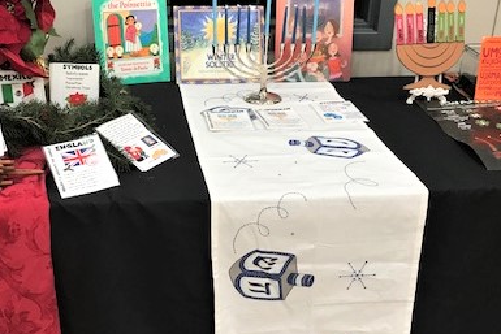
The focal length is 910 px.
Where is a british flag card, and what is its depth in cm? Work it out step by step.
Location: (80, 167)
Opposite edges: (46, 156), (117, 178)
Apparent size = √((117 - 46)² + (178 - 156)²) = 74 px
Physical size ≈ 15.8 cm
Depth = focal length × physical size / apparent size = 910 × 15.8 / 74 = 194.3 cm
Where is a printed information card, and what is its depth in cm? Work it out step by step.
Location: (137, 142)
Opposite edges: (106, 122), (168, 159)
Apparent size = √((168 - 106)² + (159 - 122)²) = 72 px
Physical size ≈ 16.0 cm
Depth = focal length × physical size / apparent size = 910 × 16.0 / 72 = 202.2 cm
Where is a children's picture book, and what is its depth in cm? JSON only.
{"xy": [325, 27], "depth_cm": 244.9}
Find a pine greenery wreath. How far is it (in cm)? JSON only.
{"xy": [14, 120], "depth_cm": 200.2}
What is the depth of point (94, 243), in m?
1.872
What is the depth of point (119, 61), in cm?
237.4
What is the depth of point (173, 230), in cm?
188.3
